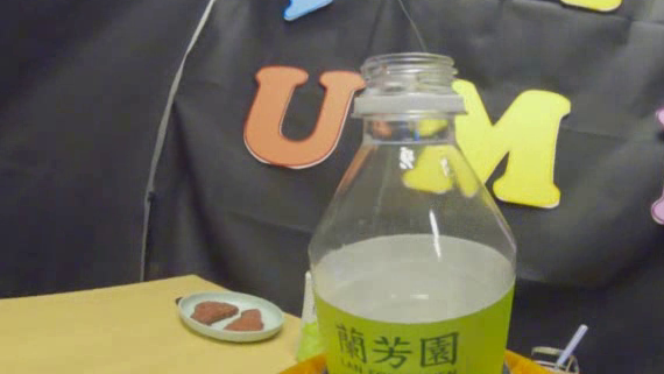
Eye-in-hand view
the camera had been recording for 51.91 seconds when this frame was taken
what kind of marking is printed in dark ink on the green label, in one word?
characters

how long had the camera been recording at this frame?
51.91 seconds

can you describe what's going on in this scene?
a clear bottle with a green label stands up close with its cap off. behind it there's a wooden table with a small plate holding two reddish-brown pieces, and a black backdrop with big colourful letters on it.

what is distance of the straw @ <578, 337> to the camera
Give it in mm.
423

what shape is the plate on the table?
it's a shallow round plate that looks oval from this angle.

